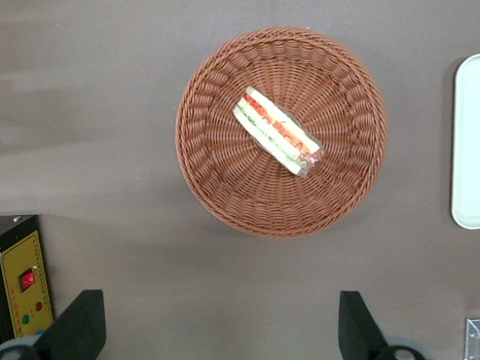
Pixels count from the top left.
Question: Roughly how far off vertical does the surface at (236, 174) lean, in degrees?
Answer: 86°

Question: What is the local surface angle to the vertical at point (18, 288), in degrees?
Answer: 2°

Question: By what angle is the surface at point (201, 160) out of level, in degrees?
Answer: 57°

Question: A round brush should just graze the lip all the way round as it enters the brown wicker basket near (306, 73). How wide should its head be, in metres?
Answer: 0.272m

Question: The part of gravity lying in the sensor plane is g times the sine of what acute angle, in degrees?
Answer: 14°

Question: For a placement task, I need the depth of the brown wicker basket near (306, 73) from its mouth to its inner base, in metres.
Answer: 0.046m

